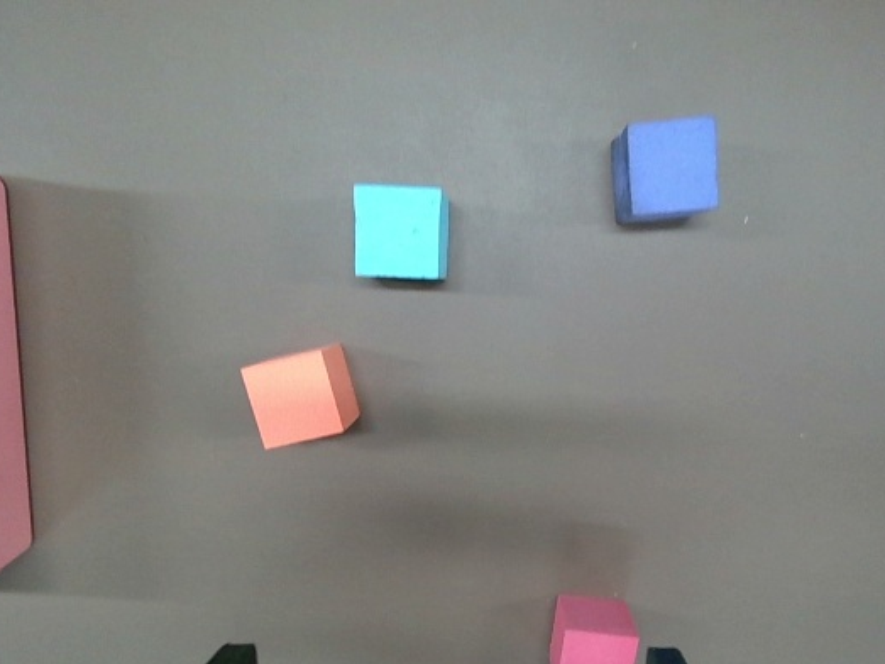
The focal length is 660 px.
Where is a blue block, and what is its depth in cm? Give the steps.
Position in the image: (401, 221)
Edges: (356, 232), (447, 232)
Apparent size = 447 − 356 = 91 px
True size ≈ 6.1 cm
Depth = focal length × true size / apparent size = 660 × 6.1 / 91 = 44.2 cm
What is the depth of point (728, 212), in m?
0.497
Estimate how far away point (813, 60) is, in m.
0.474
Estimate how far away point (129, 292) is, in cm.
50.5
